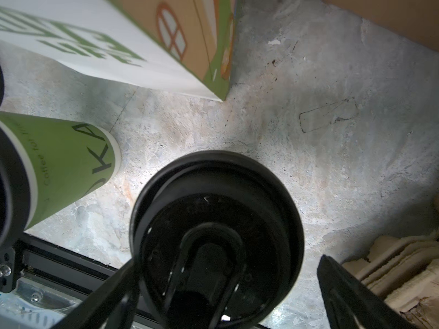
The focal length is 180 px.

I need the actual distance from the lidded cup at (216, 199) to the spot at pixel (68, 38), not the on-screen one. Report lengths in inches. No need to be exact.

3 in

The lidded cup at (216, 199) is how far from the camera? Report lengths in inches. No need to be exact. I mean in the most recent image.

3 in

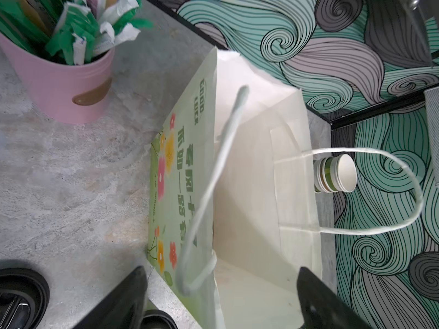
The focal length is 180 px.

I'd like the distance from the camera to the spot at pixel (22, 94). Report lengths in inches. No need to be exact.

11 in

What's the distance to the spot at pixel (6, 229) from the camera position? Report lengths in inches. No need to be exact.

10 in

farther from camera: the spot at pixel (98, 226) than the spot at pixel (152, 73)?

no

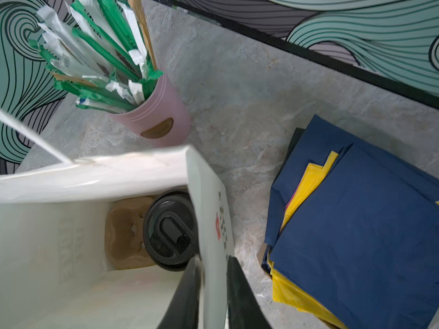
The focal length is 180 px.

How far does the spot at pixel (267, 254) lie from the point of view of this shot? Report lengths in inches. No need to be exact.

11 in

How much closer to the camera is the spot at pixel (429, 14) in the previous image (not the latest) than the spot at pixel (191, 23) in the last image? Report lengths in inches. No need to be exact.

6 in

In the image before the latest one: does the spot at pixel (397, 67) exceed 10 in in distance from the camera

yes

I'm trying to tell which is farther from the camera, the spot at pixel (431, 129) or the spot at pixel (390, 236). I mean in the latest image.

the spot at pixel (431, 129)

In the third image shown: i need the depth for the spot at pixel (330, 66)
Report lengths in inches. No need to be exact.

15 in

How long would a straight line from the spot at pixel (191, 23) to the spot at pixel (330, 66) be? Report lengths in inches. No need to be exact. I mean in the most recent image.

13 in

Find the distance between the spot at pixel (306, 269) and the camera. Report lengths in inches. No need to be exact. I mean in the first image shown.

8 in

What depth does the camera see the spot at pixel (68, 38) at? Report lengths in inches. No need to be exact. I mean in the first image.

3 in

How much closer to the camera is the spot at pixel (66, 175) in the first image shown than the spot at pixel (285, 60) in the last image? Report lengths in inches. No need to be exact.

10 in

